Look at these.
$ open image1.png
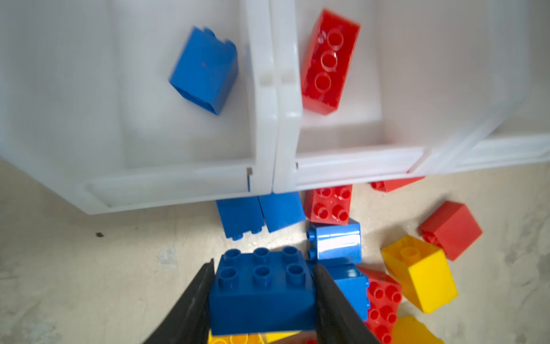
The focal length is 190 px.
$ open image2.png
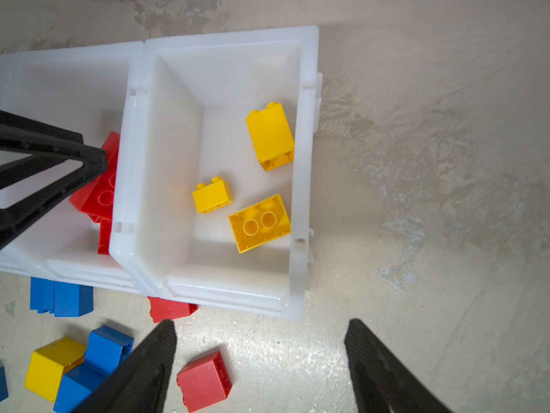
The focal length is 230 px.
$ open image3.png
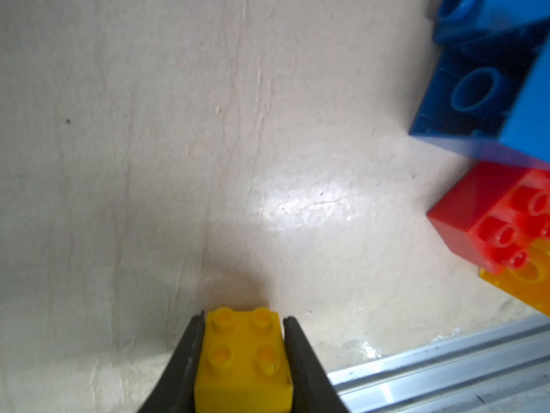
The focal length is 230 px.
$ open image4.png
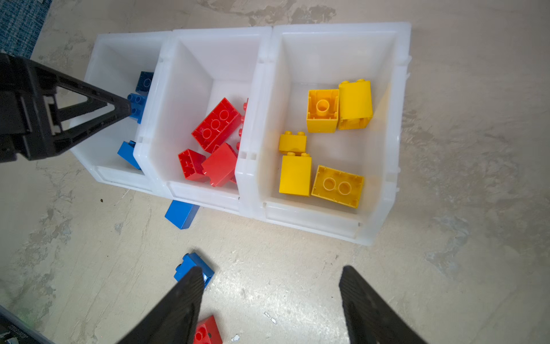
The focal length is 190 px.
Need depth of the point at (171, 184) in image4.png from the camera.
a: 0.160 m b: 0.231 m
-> b
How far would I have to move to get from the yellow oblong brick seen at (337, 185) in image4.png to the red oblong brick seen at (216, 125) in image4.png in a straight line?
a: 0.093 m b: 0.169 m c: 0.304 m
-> b
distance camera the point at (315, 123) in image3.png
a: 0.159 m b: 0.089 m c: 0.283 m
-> b
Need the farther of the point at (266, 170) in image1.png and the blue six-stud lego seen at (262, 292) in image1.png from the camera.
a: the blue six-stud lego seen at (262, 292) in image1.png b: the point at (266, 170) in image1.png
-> b
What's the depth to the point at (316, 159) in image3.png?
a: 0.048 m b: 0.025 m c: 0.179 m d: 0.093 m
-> d
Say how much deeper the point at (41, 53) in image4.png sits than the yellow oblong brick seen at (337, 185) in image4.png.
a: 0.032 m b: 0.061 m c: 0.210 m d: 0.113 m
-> c
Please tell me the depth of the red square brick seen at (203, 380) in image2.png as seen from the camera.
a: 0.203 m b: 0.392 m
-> a
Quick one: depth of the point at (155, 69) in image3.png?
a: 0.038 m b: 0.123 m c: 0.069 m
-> c
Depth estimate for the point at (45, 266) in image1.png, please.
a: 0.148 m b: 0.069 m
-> a
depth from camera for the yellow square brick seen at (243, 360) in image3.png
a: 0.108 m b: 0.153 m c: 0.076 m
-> c
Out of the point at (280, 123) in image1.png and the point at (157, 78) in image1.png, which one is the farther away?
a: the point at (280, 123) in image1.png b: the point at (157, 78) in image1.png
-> b
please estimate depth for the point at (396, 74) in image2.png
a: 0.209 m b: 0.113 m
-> a
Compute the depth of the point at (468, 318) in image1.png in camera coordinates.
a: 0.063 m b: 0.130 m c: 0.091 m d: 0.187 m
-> d
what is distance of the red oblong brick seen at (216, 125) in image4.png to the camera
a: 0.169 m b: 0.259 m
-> b
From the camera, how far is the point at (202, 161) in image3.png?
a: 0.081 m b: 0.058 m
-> a
